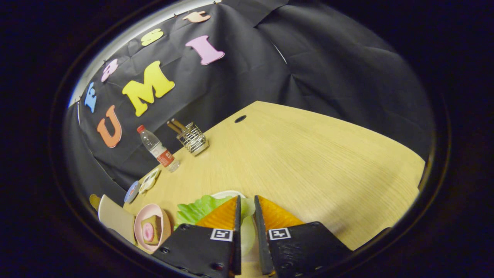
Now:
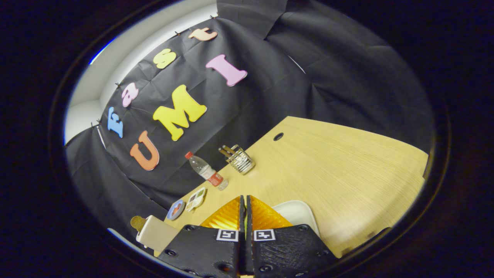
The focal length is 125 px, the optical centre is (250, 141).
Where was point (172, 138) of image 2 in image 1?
[136, 113]
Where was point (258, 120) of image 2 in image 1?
[225, 103]
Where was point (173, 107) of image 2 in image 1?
[142, 82]
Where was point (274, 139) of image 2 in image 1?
[236, 121]
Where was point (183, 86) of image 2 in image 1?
[157, 62]
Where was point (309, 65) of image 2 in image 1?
[292, 55]
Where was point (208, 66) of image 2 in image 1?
[188, 45]
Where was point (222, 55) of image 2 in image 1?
[205, 36]
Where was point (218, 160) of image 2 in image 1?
[177, 141]
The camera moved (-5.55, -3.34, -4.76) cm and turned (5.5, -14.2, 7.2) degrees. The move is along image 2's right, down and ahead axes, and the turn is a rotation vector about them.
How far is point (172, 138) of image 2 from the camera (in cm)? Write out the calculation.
Match in image 1: (136, 113)
Lens distortion: too large to triangulate
Estimated depth: about 77.0 cm
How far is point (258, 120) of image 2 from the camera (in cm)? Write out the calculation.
Match in image 1: (225, 103)
Lens distortion: too large to triangulate
Estimated depth: about 83.7 cm
